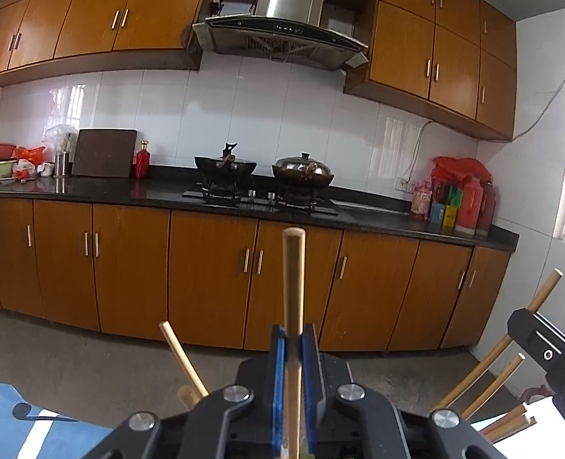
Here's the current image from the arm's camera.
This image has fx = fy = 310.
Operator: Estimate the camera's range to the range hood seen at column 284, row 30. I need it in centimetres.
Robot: 120.3
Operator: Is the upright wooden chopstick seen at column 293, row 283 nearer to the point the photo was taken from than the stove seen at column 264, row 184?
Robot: yes
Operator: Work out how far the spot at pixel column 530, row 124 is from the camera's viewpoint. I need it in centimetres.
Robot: 137.2
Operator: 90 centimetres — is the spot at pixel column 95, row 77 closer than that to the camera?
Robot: no
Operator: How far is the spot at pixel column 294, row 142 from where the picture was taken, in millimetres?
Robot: 1758
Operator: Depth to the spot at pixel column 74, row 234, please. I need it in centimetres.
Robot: 116.2
